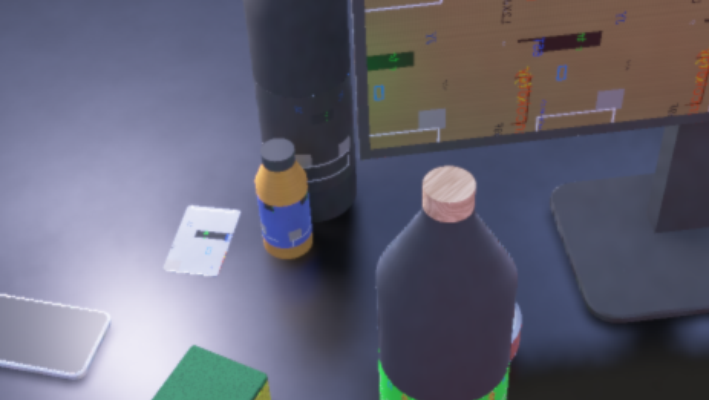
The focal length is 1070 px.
### Quick one: the monitor seen at column 669, row 3 or the card seen at column 202, row 241, which is farther out from the camera? Answer in a sentence.
Of the card seen at column 202, row 241 and the monitor seen at column 669, row 3, the one with the larger depth is the card.

### Which of these is closer to the viewer: the point at column 695, row 184 or the point at column 470, row 2? Answer in a sentence.
Comparing how far the point at column 695, row 184 and the point at column 470, row 2 are from the camera, the nearer is the point at column 470, row 2.

### Between the point at column 539, row 94 and the point at column 651, row 247, which is nearer the lens? Answer in a sentence.
For the point at column 651, row 247 versus the point at column 539, row 94, closer to the camera is the point at column 539, row 94.

### What distance separates the bottle seen at column 303, row 59 from the camera? Use metres. Answer in a sentence.
The estimated depth of the bottle seen at column 303, row 59 from the camera is 0.890 meters.

### What depth would a depth sensor at the camera report for the point at column 81, row 357? Use metres. Answer in a sentence.
Measured from the camera, the point at column 81, row 357 is 0.912 meters away.

### Estimate the distance between the camera and the point at column 277, row 200. Use metres. Answer in a sentence.
The depth of the point at column 277, row 200 is 0.941 meters.

### How much is the distance from the card seen at column 202, row 241 to the point at column 651, row 247? Use metres. Answer in a sentence.
The direct distance between the card seen at column 202, row 241 and the point at column 651, row 247 works out to 0.416 meters.

